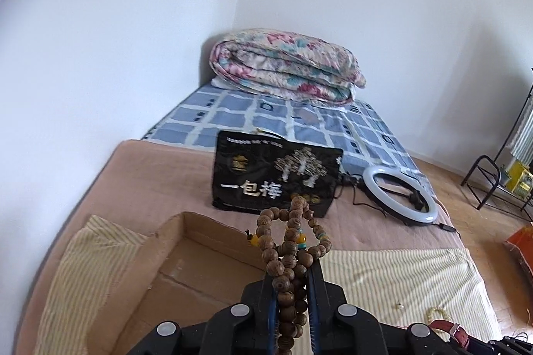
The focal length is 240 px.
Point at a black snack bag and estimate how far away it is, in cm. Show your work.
Pixel: (259, 171)
Endpoints: (214, 168), (336, 183)
Size in pixels = sqrt((336 - 214)^2 + (183 - 168)^2) = 123 px
True size: about 23.2 cm
Distance = focal length * true size / size in pixels = 240 * 23.2 / 123 = 45.3 cm
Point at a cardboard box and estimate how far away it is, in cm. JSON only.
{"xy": [193, 269], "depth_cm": 33.1}
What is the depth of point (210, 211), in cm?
44.1
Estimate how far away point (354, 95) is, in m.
1.085
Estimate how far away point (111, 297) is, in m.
0.208
